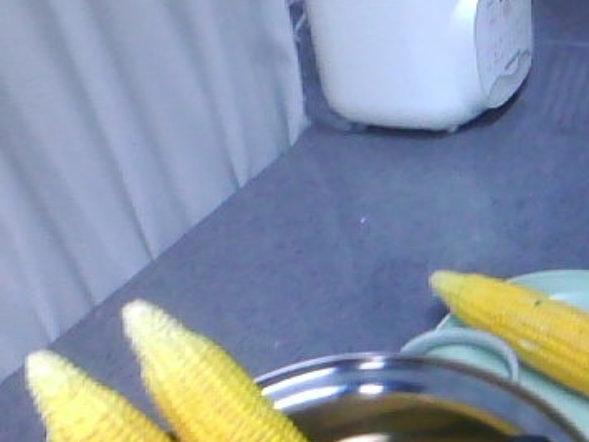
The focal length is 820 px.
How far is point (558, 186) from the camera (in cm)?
79.8
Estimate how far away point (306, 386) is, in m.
0.426
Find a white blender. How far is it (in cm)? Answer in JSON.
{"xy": [421, 24], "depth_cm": 77.4}
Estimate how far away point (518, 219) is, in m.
0.763
